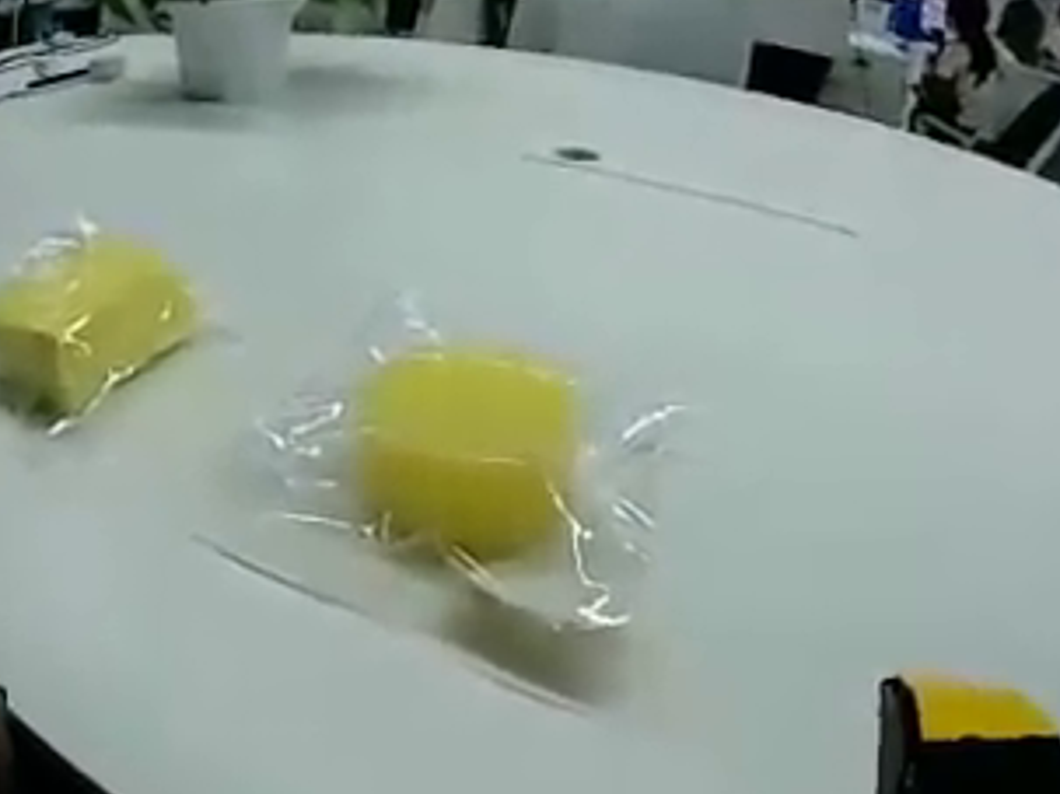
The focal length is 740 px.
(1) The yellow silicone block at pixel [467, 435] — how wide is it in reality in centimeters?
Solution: 7.0
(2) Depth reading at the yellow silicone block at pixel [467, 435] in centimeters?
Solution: 23.3
